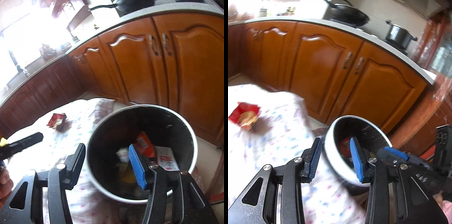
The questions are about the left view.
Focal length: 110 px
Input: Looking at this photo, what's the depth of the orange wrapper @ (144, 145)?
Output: Maybe 23.2cm.
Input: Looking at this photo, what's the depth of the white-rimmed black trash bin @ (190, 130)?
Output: Maybe 14.9cm.
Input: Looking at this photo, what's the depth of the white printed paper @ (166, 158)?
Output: Maybe 20.4cm.
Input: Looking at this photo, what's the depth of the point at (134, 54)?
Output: Maybe 55.1cm.
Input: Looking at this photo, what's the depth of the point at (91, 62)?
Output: Maybe 97.2cm.
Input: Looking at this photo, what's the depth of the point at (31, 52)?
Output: Maybe 132.0cm.
